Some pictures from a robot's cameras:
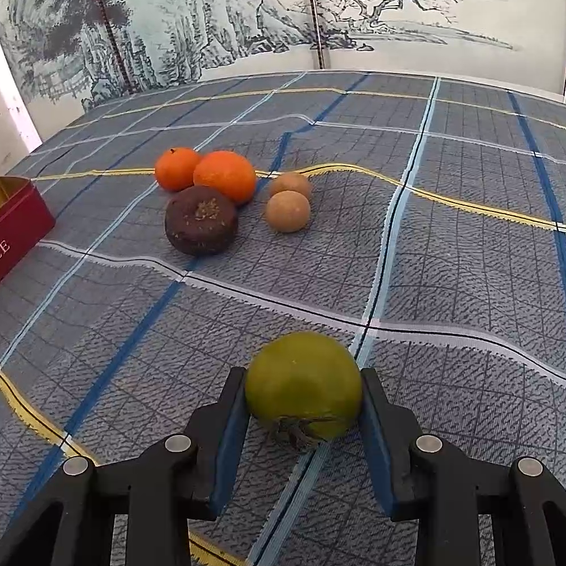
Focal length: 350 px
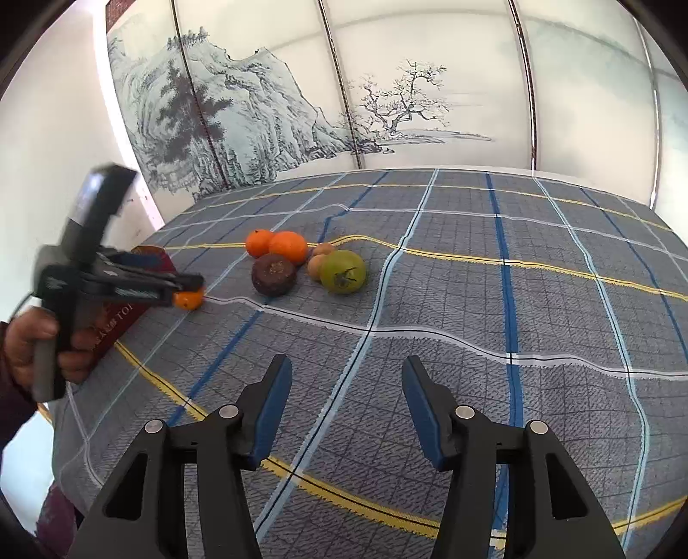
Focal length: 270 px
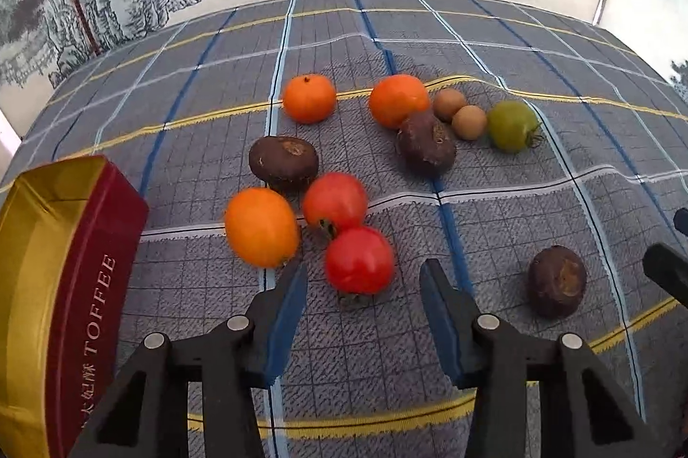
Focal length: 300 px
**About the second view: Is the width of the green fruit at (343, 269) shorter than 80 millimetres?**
yes

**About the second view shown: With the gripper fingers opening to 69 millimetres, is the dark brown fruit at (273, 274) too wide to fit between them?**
no

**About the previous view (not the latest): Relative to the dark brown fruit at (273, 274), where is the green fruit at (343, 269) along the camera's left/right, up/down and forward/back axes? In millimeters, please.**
right: 64, then up: 2, then back: 27

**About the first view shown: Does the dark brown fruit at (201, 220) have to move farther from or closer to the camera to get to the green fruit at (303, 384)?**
closer

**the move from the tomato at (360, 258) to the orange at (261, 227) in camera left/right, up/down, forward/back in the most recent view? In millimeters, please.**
left: 44, then up: 12, then forward: 3

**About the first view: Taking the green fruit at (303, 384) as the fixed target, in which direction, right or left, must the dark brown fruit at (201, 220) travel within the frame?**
right

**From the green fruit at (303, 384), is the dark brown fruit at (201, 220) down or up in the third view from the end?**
up

